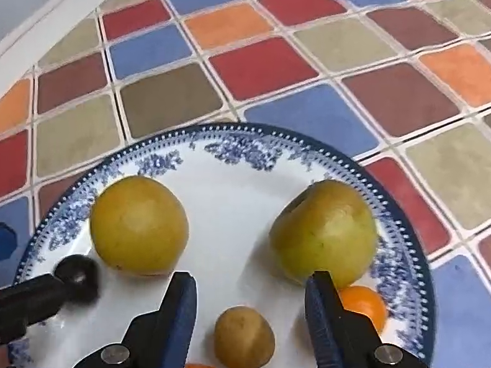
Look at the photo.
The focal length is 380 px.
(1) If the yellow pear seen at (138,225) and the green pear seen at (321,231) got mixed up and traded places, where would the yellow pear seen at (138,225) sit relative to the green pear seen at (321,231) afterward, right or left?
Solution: right
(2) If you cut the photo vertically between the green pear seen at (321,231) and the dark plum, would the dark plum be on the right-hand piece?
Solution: no
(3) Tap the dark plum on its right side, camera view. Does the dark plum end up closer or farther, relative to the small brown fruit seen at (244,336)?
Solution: farther
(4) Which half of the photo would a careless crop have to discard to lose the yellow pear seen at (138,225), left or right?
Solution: left
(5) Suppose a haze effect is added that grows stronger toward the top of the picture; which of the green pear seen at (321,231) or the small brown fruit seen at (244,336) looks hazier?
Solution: the green pear
